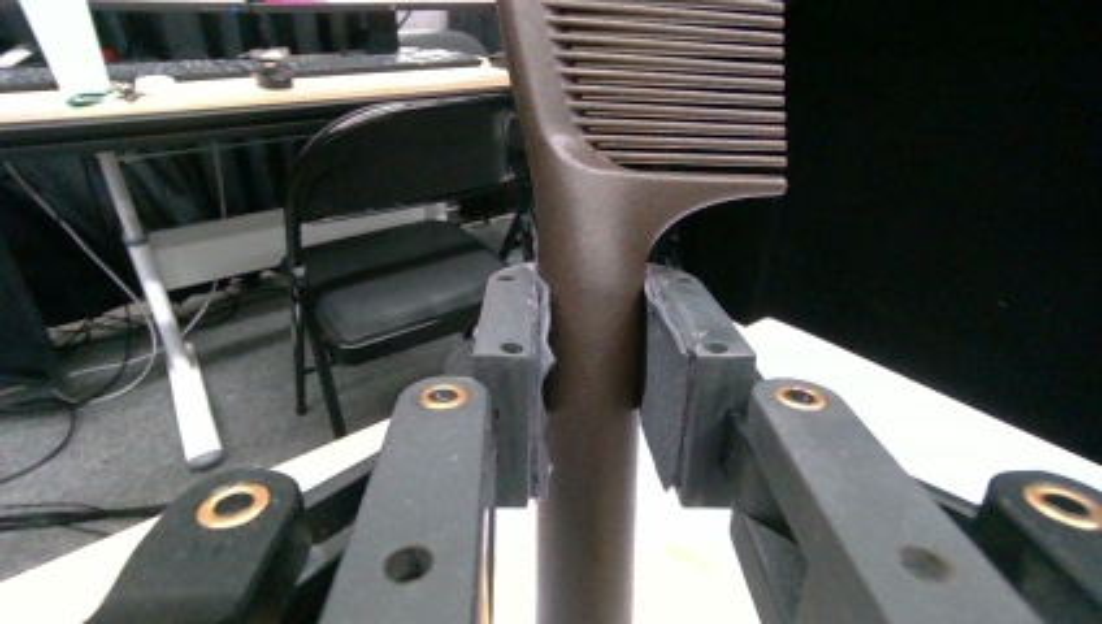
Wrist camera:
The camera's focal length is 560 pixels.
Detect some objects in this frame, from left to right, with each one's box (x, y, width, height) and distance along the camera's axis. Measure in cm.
black keyboard: [0, 47, 481, 47], 133.4 cm
wooden desk: [0, 62, 509, 406], 73.3 cm
white paper cup: [21, 0, 91, 99], 86.3 cm

